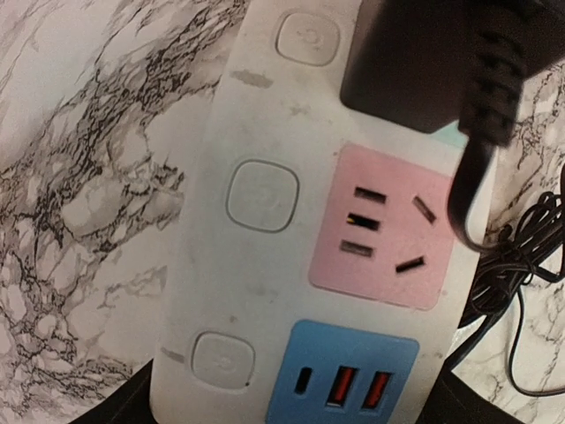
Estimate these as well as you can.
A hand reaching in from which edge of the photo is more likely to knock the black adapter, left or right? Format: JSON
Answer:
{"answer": "right"}
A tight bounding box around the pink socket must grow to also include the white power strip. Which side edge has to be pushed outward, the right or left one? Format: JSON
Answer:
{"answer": "left"}
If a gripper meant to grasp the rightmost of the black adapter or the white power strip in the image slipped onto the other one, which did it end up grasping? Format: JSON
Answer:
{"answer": "the white power strip"}
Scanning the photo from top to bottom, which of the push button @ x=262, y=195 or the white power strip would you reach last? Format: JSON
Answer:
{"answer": "the white power strip"}
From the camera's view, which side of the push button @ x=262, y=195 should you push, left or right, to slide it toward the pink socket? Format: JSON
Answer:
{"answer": "left"}
